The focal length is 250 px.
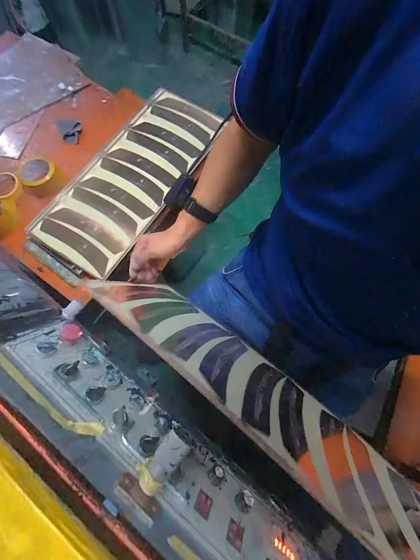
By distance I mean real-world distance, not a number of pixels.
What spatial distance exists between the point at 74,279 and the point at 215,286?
0.391m

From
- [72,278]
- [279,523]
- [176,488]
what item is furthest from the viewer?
[72,278]

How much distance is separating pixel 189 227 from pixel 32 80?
0.914 meters

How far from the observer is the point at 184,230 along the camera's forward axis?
1.602ft

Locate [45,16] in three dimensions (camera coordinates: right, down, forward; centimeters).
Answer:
(-106.3, -170.6, 162.2)

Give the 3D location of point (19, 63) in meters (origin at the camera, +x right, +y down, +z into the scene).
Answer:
(-0.682, -0.776, 0.896)

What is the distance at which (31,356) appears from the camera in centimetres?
41.1

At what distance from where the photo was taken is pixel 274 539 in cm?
38.6

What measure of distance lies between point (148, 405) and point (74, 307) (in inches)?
10.76

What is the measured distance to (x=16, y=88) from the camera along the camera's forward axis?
85.4cm

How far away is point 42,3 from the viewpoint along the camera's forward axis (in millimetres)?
1506

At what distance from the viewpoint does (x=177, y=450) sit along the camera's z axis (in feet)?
1.052

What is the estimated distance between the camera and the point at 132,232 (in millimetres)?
679

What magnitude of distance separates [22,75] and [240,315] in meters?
1.119

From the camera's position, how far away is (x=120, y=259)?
0.657 meters

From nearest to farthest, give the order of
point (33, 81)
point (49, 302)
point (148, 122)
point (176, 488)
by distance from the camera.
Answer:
point (176, 488) < point (49, 302) < point (148, 122) < point (33, 81)

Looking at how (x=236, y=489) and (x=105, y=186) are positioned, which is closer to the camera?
(x=236, y=489)

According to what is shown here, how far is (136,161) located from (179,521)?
2.647ft

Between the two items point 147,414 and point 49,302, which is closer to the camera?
point 147,414

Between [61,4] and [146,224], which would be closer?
[146,224]

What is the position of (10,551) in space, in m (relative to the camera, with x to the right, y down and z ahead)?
(-0.128, 0.175, 0.161)

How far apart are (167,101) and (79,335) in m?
0.770

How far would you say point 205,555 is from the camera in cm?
32.0
